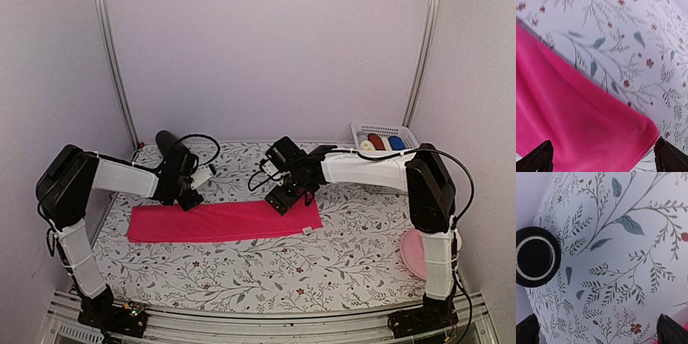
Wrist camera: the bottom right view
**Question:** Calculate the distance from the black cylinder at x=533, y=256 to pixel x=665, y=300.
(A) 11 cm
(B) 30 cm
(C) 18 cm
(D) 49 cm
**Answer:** (C)

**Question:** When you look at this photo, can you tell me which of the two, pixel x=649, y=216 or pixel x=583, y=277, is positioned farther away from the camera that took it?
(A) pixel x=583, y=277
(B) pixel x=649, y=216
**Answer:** (A)

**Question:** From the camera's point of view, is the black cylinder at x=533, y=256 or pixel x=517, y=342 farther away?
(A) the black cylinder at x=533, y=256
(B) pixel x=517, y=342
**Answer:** (A)

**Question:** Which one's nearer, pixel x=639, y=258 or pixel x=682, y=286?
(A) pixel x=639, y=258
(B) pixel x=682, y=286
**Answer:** (B)

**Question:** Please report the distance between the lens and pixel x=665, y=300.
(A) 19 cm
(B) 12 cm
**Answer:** (B)

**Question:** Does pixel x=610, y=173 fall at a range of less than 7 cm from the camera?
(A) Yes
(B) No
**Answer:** (B)

